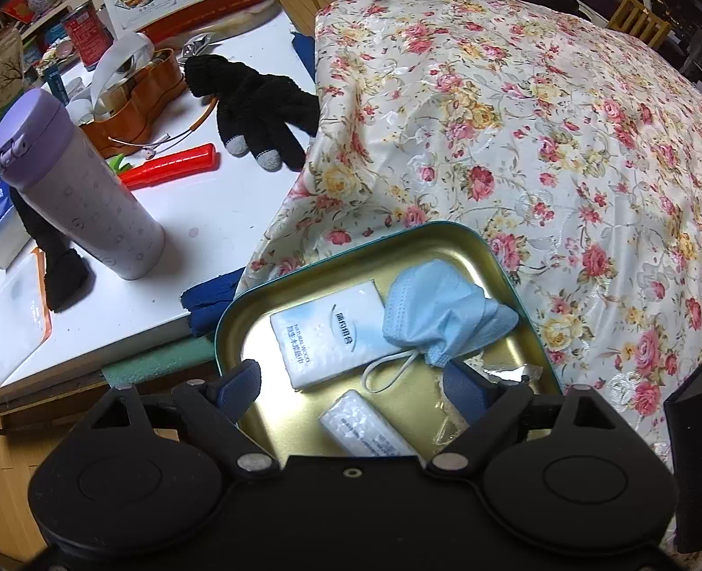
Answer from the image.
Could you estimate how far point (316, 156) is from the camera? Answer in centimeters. 20.0 centimeters.
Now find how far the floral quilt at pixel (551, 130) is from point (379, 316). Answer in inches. 8.0 inches.
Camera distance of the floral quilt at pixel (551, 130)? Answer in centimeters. 20.9 centimeters.
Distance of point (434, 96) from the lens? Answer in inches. 9.3 inches.
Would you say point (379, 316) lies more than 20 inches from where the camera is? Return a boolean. False
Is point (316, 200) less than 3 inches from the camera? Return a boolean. False
